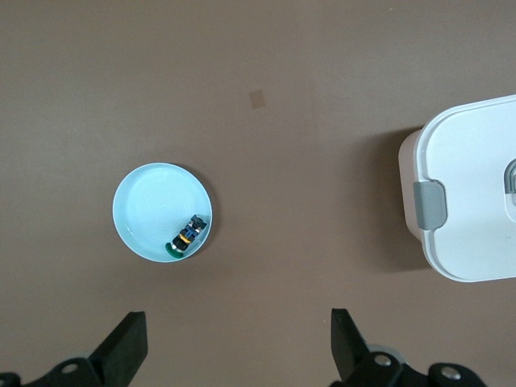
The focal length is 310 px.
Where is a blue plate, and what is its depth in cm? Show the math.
Position in the image: (158, 197)
Endpoints: (113, 212), (211, 212)
Apparent size = 211 - 113 = 98 px
True size ≈ 18.5 cm
Distance from the camera = focal length × true size / apparent size = 310 × 18.5 / 98 = 58.5 cm
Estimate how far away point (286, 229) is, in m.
0.579
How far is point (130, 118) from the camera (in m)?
0.567
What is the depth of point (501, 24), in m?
0.510
